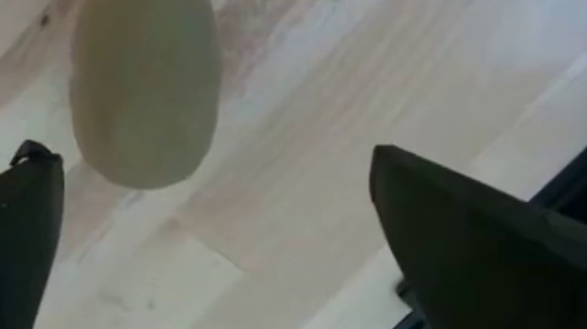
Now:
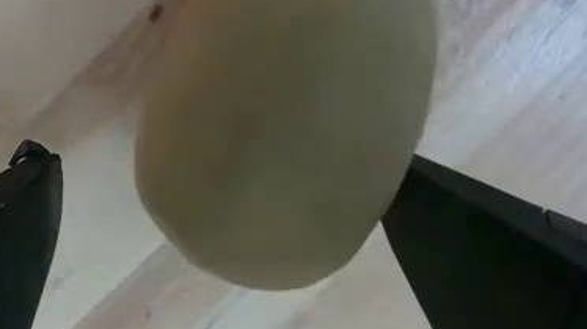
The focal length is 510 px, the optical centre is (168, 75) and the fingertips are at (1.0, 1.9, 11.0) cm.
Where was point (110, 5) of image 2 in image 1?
[12, 18]
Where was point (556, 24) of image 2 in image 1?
[329, 12]
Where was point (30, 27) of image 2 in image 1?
out of view
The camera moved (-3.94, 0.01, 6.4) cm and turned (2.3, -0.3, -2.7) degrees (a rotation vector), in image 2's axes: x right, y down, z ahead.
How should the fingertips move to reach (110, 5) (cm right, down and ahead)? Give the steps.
Same point in image 1: (12, 18)
Lens distortion: small
Corrected for the turn = (12, 18) rotated by (-2.3, 0.3, 2.7) degrees = (18, 32)
Shift in x = 18 - 110 = -92 px
Pixels from centre = 18 - 168 = -150 px
Depth = (focal length * move right - pixels from centre * move ahead) / shift = (510 * (-3.94) - (-150) * 6.4) / (-92) = (-2009.4 - (-960)) / (-92) = -1049.4 / (-92) = 11.4 cm
Right of the camera = (x - centre x) * depth / focal length = (110 - 168) * 11.4 / 510 = -1.3 cm
Down from the camera = (y - centre y) * depth / focal length = (5 - 75) * 11.4 / 510 = -1.6 cm
From the fingertips = (right, down, depth) - fingertips = (-1.3, -1.6, 11.4) - (1.0, 1.9, 11.0) = (-2.3, -3.5, 0.4) cm
Between the fingers? no
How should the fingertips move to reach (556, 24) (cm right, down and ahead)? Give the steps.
Same point in image 1: (329, 12)
Lens distortion: small
Corrected for the turn = (329, 12) rotated by (-2.3, 0.3, 2.7) degrees = (334, 40)
Shift in x = 334 - 556 = -222 px
Pixels from centre = 334 - 168 = 166 px
Depth = (focal length * move right - pixels from centre * move ahead) / shift = (510 * (-3.94) - 166 * 6.4) / (-222) = (-2009.4 - 1062.4) / (-222) = -3071.8 / (-222) = 13.8 cm
Right of the camera = (x - centre x) * depth / focal length = (556 - 168) * 13.8 / 510 = 10.5 cm
Down from the camera = (y - centre y) * depth / focal length = (24 - 75) * 13.8 / 510 = -1.4 cm
From the fingertips = (right, down, depth) - fingertips = (10.5, -1.4, 13.8) - (1.0, 1.9, 11.0) = (9.5, -3.3, 2.8) cm
Between the fingers? no
